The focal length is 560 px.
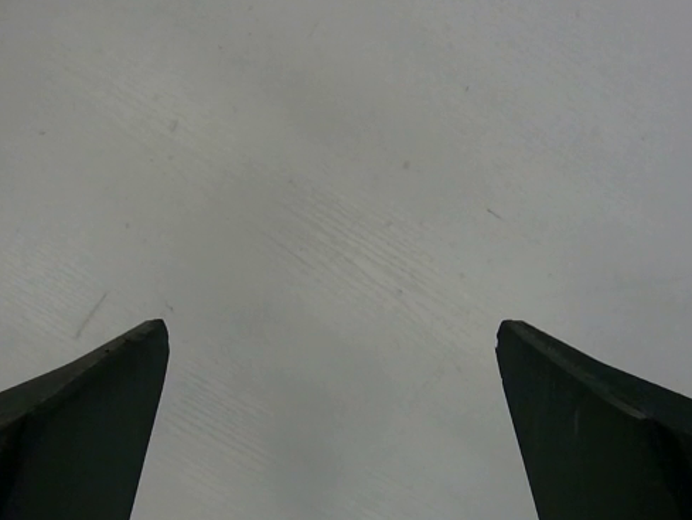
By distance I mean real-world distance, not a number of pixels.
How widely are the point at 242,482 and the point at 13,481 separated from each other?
264 millimetres

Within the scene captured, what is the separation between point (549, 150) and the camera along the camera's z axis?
1.172ft

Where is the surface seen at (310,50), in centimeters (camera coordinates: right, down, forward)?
(-2.2, -13.2, 34.7)

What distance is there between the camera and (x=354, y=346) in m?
0.34

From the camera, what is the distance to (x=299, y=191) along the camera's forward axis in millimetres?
339

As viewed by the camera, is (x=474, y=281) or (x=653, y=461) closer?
(x=653, y=461)

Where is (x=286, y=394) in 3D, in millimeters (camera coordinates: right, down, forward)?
(-35, 79, 329)

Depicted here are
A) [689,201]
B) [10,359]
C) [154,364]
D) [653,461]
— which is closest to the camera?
[653,461]

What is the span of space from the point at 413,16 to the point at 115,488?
0.33 meters

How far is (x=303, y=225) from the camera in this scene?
338mm

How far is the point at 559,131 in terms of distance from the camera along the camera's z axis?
359mm

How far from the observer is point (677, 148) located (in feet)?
1.20

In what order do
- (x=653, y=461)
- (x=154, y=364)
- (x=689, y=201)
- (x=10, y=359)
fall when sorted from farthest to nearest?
(x=689, y=201) → (x=10, y=359) → (x=154, y=364) → (x=653, y=461)

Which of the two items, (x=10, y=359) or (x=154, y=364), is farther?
(x=10, y=359)

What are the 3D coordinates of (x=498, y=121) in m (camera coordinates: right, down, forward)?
(0.098, -0.089, 0.355)

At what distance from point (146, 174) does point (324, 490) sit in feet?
0.70

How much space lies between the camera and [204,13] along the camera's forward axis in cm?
34.2

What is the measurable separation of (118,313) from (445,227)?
203 mm

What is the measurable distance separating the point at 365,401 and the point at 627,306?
0.580 feet

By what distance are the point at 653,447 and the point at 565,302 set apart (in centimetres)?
28.7

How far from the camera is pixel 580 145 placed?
36.0 cm

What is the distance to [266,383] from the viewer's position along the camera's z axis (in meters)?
0.33
